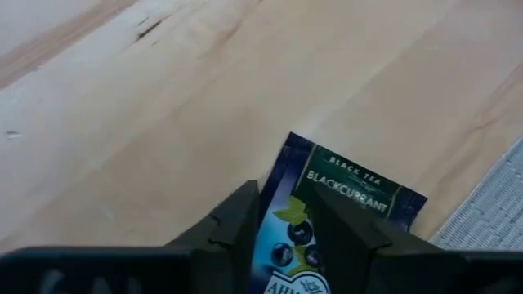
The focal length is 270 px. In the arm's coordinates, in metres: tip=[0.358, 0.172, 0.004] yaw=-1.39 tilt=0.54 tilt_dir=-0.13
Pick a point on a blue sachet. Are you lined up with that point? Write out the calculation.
Blue sachet: pixel (282, 233)
Spot straight below the gripper: (287, 195)
Error right in the picture ≈ -0.004 m
Error up in the picture ≈ -0.015 m
Picture right, in the arm's axes = (cos(yaw), sin(yaw)) = (cos(-1.39), sin(-1.39)) = (0.180, -0.984)
Picture up, in the arm's axes = (-sin(yaw), cos(yaw)) = (0.984, 0.180)
Move = error right × picture right + error up × picture up = -0.004 × (0.180, -0.984) + (-0.015) × (0.984, 0.180) = (-0.015, 0.001) m
New position = tip + move = (0.358, 0.172) + (-0.015, 0.001) = (0.343, 0.173) m
Distance to move = √((-0.015)² + 0.001²) = 0.015 m
Lined up (within 0.02 m)? 0.015 < 0.02, so yes
